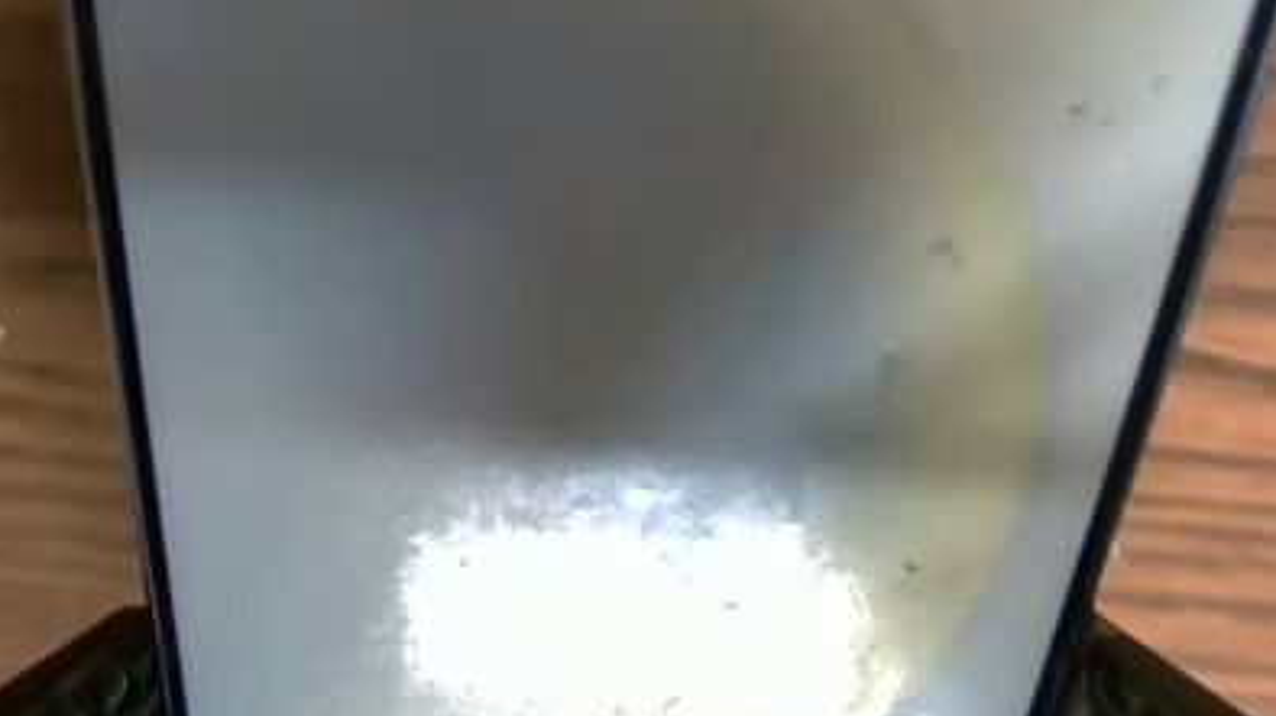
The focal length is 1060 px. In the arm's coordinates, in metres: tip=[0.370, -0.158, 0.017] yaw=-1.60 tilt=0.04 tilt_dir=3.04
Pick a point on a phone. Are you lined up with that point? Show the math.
Phone: at (675, 50)
Going straight down, the gripper lands at: (555, 669)
Gap right in the picture: about 0.006 m
Gap up in the picture: about 0.058 m
Picture right, in the arm's axes = (cos(yaw), sin(yaw)) = (cos(-1.60), sin(-1.60)) = (-0.029, -1.000)
Picture up, in the arm's axes = (-sin(yaw), cos(yaw)) = (1.000, -0.029)
Move = gap right * picture right + gap up * picture up = 0.006 * (-0.029, -1.000) + 0.058 * (1.000, -0.029) = (0.058, -0.008) m
Goal = tip + move = (0.370, -0.158) + (0.058, -0.008) = (0.428, -0.166) m
Length of the move = sqrt(0.058^2 + (-0.008)^2) = 0.059 m
Lined up (within 0.02 m)? 0.059 >= 0.02, so no
